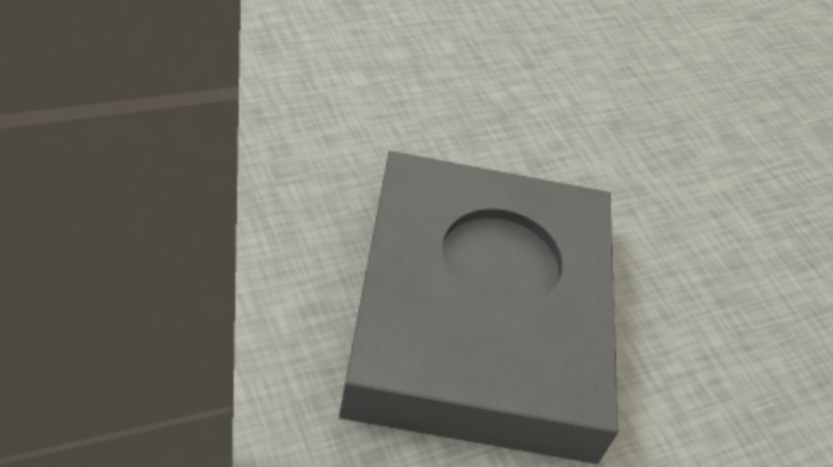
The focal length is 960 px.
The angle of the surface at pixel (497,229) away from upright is 89°.
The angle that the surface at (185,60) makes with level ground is 90°.
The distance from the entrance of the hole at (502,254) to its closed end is 0.4 cm.
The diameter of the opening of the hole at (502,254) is 3.3 cm.
